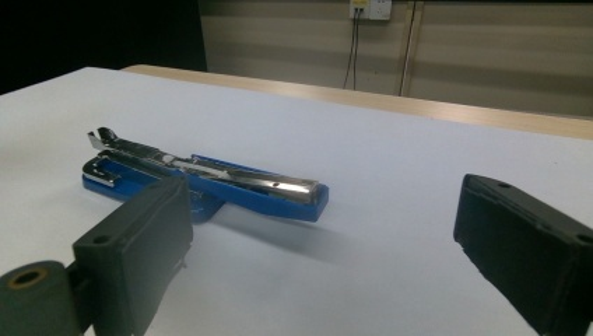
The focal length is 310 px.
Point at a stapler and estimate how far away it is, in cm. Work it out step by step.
Position in the image: (130, 164)
Edges: (194, 222), (210, 158)
Size in pixels = sqrt((210 - 194)^2 + (222 - 158)^2) = 66 px
True size: about 4.7 cm
Distance from the camera = focal length * true size / size in pixels = 310 * 4.7 / 66 = 22.1 cm
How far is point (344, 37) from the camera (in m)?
1.37
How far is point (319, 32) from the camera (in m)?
1.40
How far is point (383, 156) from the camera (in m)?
0.28
